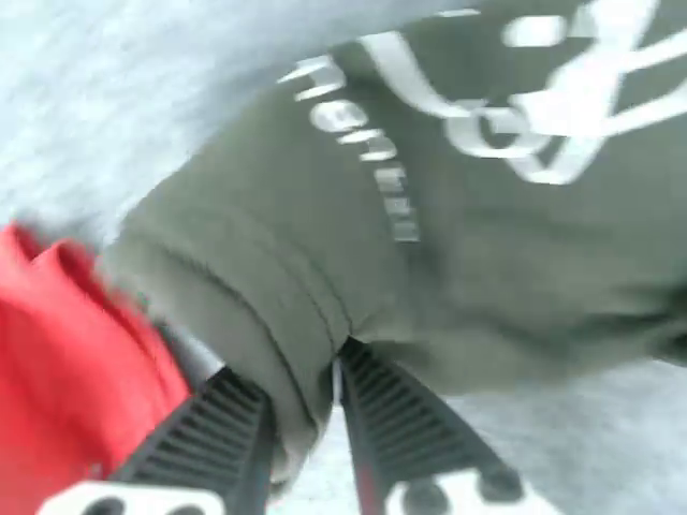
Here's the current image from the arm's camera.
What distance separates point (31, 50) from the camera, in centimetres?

17.2 centimetres

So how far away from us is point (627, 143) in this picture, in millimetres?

154 millimetres

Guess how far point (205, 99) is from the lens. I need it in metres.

0.175 metres

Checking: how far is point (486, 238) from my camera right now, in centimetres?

16.9 centimetres

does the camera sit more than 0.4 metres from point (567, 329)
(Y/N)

N

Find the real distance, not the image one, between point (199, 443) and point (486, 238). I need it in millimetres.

119 millimetres

